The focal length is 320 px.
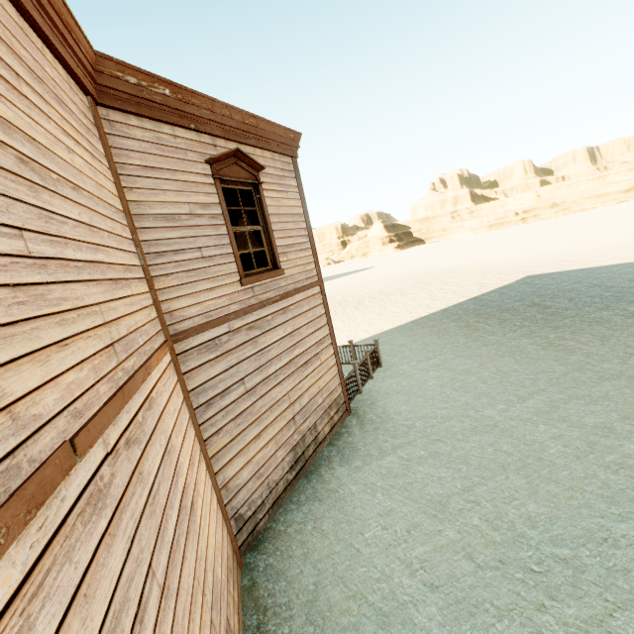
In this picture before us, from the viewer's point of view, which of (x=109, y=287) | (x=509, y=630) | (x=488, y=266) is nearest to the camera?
(x=109, y=287)

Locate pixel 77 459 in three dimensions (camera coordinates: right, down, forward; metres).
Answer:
(-1.23, 0.73, 1.63)

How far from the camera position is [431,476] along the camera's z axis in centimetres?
580

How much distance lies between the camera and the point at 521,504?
4863mm

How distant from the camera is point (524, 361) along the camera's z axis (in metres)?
9.38

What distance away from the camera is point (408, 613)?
149 inches

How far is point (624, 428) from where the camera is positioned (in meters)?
5.92

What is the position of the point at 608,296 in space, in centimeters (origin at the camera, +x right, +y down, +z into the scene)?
(1224, -85, 1330)

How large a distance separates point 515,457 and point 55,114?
7.86 metres

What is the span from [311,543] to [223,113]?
714 cm

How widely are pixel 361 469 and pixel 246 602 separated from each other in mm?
2911

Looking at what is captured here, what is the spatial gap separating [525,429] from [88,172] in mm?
8173

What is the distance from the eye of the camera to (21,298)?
1566 mm

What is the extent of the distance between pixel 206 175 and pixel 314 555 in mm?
6128

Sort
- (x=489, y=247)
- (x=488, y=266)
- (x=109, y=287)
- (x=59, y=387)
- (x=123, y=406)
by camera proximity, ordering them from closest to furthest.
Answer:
(x=59, y=387), (x=123, y=406), (x=109, y=287), (x=488, y=266), (x=489, y=247)

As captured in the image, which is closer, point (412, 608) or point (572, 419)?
point (412, 608)

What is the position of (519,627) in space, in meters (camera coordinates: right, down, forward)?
(2.20, 3.38, 3.45)

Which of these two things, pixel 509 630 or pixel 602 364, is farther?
pixel 602 364

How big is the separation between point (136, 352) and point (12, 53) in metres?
2.28

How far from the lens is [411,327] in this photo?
599 inches

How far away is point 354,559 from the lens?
4602mm

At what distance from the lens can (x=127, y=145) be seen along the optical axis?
4023mm

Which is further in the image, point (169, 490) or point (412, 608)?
point (412, 608)
